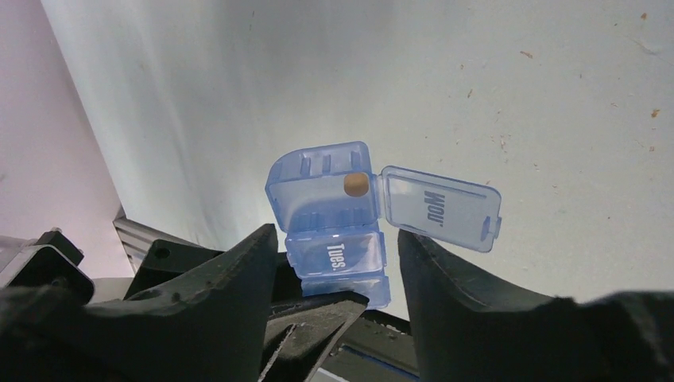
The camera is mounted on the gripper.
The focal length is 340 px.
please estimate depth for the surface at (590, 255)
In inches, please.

Roughly 8.8 inches from the viewpoint.

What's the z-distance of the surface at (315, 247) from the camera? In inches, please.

It's about 5.5 inches away.

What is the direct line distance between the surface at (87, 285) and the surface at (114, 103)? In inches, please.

The distance is about 13.3 inches.

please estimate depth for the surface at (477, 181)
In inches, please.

9.5 inches or so.

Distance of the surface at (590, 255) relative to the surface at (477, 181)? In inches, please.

They're about 3.4 inches apart.

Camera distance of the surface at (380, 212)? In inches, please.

I'd estimate 5.2 inches.

